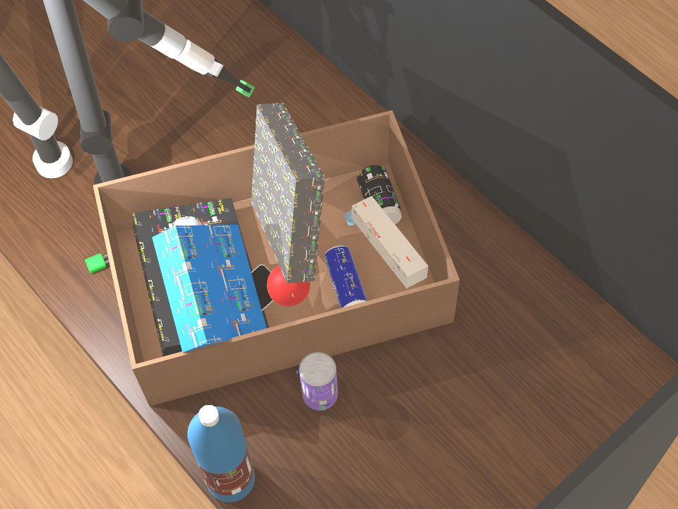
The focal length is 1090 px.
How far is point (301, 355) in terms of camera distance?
2.036 metres

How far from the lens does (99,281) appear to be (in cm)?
217.1

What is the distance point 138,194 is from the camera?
6.999ft

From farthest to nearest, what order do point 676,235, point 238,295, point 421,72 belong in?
point 421,72, point 238,295, point 676,235

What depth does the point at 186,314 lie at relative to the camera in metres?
1.890

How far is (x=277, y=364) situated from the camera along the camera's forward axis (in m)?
2.039

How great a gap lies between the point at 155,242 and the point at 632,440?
873 millimetres

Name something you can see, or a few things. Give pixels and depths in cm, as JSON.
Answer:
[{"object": "can", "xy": [318, 381], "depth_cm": 191.9}]

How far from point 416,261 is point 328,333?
22.0 cm

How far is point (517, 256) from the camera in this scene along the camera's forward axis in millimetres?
2175

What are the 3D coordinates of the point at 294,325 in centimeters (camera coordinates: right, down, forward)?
(-7.8, 12.5, 192.4)

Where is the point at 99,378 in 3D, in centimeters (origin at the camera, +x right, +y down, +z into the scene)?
(-66.4, 34.4, 302.5)

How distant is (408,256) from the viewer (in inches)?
81.04

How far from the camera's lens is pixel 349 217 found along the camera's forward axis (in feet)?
7.197

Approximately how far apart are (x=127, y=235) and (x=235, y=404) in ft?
1.446

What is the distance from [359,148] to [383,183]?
90mm

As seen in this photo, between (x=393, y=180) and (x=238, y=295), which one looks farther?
(x=393, y=180)

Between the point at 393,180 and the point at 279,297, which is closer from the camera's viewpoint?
the point at 279,297
